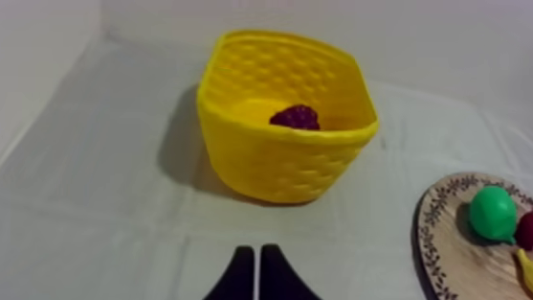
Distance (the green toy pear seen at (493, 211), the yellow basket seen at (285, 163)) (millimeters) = 273
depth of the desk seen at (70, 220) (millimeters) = 370
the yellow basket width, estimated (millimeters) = 178
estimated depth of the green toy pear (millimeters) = 385
